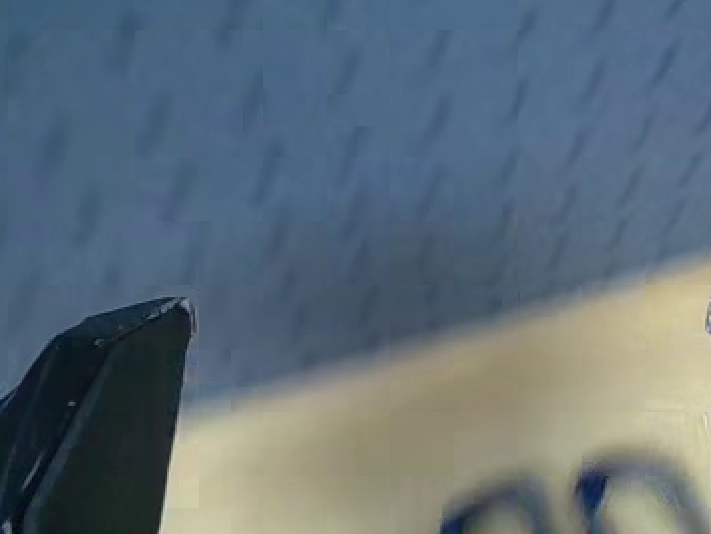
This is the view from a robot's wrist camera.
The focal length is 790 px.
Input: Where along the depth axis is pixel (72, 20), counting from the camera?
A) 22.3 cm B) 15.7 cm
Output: B)
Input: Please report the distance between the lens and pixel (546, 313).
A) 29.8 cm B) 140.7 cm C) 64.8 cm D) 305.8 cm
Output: A)
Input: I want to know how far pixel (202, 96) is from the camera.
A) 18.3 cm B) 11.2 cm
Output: A)
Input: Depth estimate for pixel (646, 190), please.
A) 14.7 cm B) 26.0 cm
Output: B)
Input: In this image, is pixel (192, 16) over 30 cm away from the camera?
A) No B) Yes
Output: A)
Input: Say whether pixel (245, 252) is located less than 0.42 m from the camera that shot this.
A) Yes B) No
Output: A)
